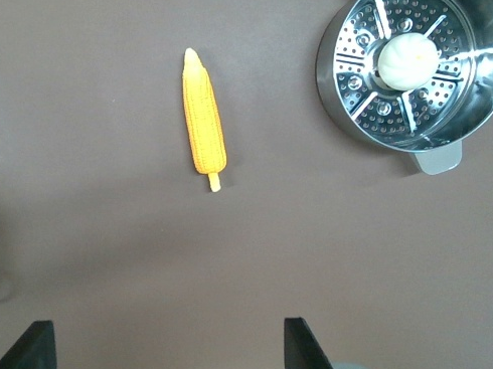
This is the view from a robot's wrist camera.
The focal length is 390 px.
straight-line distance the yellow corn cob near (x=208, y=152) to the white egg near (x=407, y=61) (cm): 30.3
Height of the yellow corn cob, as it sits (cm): 4.3
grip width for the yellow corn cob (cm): 4.6
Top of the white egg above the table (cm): 4.6
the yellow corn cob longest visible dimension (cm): 21.1
